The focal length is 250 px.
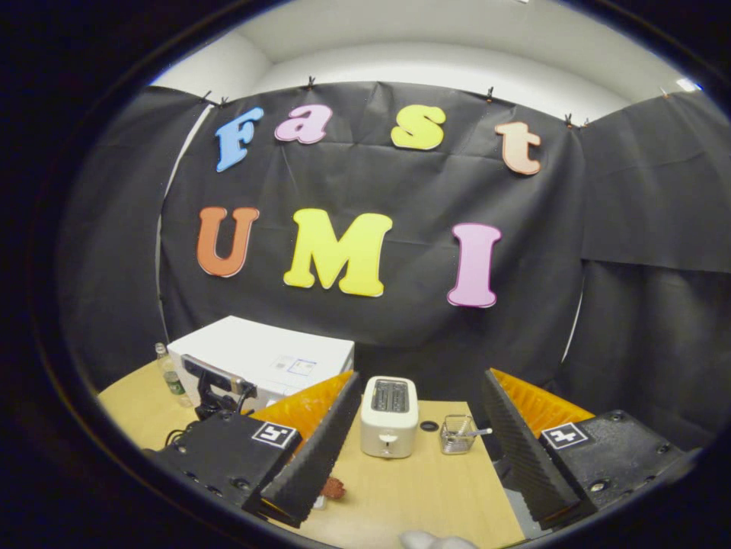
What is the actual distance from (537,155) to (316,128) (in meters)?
0.898

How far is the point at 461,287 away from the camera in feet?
2.487

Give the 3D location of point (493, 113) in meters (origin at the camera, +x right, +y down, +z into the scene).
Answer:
(0.485, -0.787, 0.703)

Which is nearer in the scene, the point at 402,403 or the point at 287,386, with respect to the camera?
the point at 287,386

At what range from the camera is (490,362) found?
74.7cm

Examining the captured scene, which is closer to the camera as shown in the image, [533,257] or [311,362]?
[311,362]

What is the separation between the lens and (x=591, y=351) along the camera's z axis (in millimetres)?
512

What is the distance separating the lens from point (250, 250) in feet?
2.895

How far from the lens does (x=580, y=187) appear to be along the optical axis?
625 mm

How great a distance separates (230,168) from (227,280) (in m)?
0.558

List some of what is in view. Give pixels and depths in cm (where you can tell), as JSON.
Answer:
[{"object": "toaster", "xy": [387, 415], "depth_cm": 43.1}, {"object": "small wire basket", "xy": [456, 433]}]

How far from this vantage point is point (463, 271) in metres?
0.754

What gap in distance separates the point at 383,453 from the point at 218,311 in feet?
2.895

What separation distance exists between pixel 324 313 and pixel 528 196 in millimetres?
868

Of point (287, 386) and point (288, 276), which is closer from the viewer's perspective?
point (287, 386)

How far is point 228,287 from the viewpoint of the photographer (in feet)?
2.960

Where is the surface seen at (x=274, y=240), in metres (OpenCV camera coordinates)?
(-0.347, -0.142, 0.868)

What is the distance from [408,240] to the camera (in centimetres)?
79.6
